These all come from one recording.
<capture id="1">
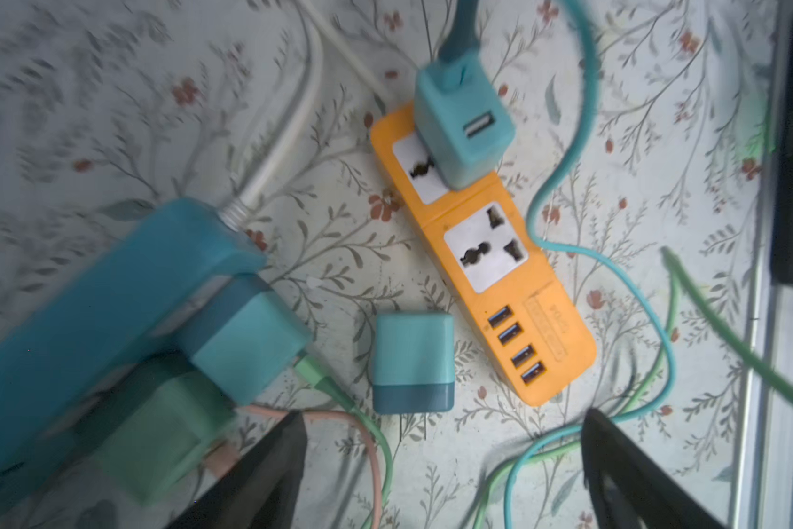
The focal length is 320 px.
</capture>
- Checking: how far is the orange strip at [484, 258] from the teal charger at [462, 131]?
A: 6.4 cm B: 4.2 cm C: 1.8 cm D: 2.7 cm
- A
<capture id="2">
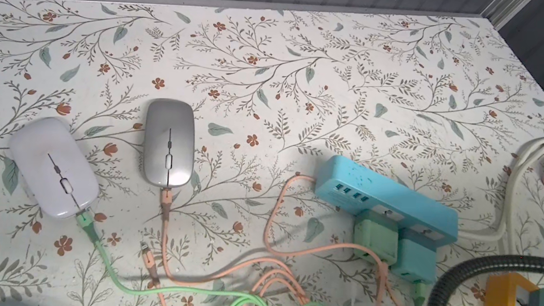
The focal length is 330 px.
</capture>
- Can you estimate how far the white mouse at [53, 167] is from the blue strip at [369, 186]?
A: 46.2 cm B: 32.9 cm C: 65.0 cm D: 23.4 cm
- B
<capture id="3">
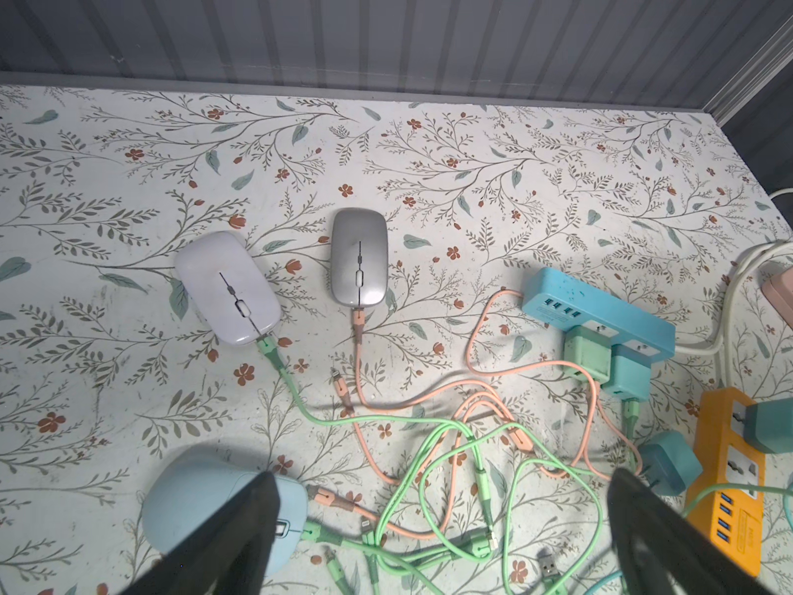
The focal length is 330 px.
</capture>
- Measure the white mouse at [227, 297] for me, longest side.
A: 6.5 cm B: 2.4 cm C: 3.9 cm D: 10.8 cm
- D
